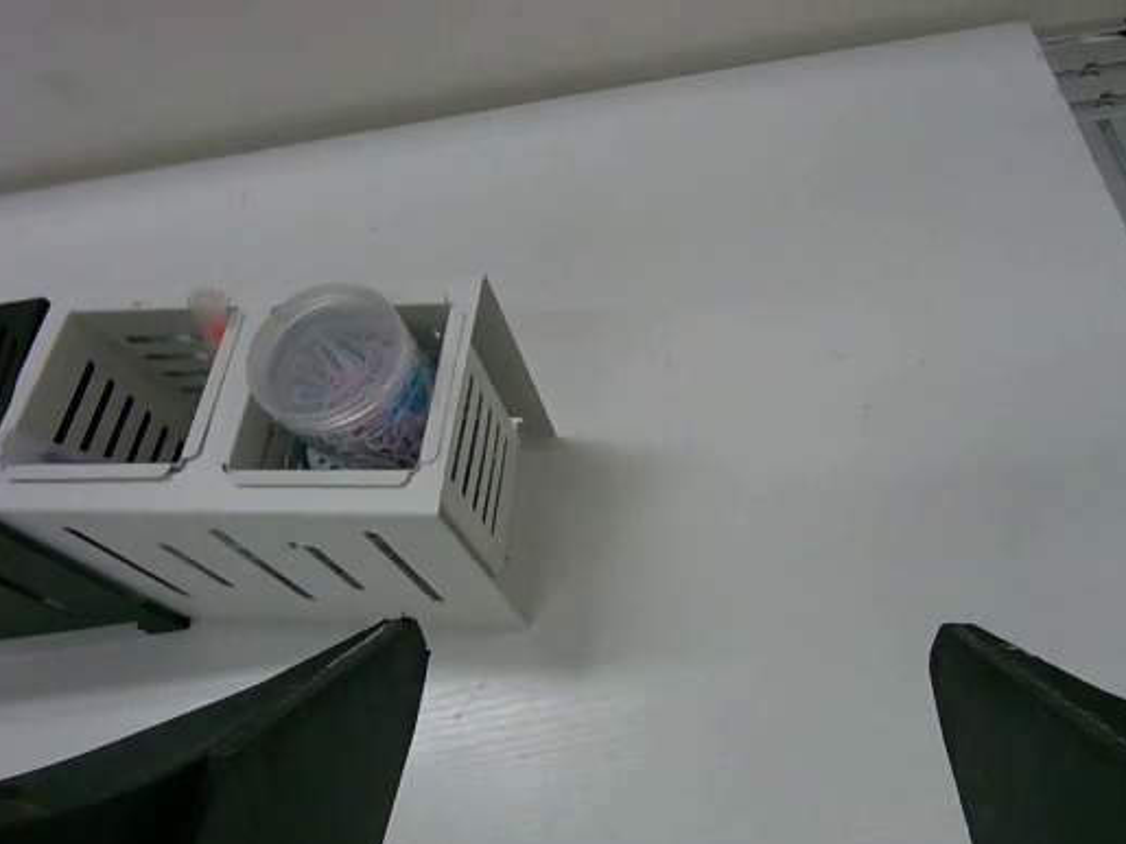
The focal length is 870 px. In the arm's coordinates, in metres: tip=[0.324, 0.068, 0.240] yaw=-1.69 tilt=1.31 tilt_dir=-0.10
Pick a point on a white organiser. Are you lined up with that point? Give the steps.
White organiser: pixel (182, 501)
Going straight down, the gripper lands at: (738, 821)
Error right in the image ≈ -0.191 m
Error up in the image ≈ 0.096 m
Image right, in the arm's axes = (cos(yaw), sin(yaw)) = (cos(-1.69), sin(-1.69)) = (-0.119, -0.993)
Image up, in the arm's axes = (-sin(yaw), cos(yaw)) = (0.993, -0.119)
Move = error right · image right + error up · image up = -0.191 · (-0.119, -0.993) + 0.096 · (0.993, -0.119) = (0.118, 0.178) m
Goal = tip + move = (0.324, 0.068) + (0.118, 0.178) = (0.442, 0.246) m
Length of the move = √(0.118² + 0.178²) = 0.214 m
Lined up (within 0.02 m)? 0.214 ≥ 0.02, so no
